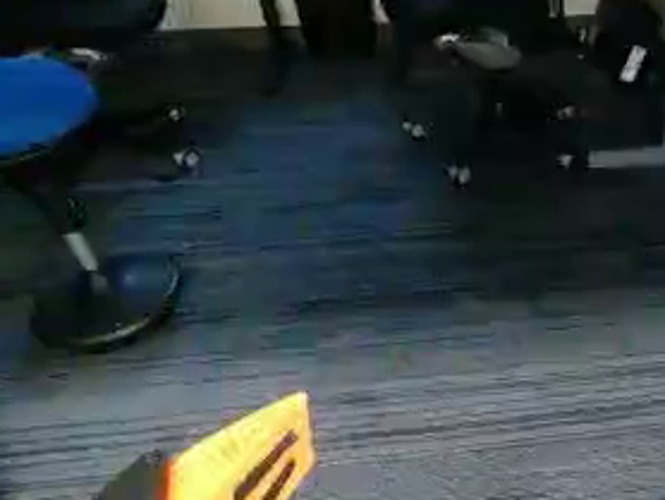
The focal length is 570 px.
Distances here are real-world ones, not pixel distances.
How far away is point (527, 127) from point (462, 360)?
114.4 cm

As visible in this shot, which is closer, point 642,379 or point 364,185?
point 642,379

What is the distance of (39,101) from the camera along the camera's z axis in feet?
4.197

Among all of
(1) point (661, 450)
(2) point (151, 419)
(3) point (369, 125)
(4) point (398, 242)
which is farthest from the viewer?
(3) point (369, 125)

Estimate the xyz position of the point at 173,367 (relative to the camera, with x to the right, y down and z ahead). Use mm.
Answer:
(-339, 267, 1443)

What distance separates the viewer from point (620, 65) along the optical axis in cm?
232.1

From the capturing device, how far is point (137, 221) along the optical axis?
6.491 feet

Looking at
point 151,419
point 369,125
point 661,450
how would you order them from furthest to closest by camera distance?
point 369,125 > point 151,419 > point 661,450

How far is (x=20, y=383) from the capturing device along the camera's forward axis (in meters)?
1.493

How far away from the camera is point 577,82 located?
234.8cm

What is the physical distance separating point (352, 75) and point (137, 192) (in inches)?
42.89

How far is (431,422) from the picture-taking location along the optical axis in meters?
1.168

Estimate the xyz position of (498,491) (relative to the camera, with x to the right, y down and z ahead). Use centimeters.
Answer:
(30.0, 45.3, 101.1)

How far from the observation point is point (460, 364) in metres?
1.264

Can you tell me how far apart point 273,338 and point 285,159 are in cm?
87.8

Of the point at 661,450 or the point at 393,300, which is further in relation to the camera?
the point at 393,300

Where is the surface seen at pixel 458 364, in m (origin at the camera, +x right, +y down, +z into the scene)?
(0.277, 0.260, 1.266)

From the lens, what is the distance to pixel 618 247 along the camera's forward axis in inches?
57.49

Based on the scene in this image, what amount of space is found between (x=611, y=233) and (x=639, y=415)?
2.060ft

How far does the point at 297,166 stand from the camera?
210.4 cm

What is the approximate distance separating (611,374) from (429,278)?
1.805ft

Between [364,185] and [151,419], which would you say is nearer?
[151,419]

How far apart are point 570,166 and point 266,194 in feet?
3.270
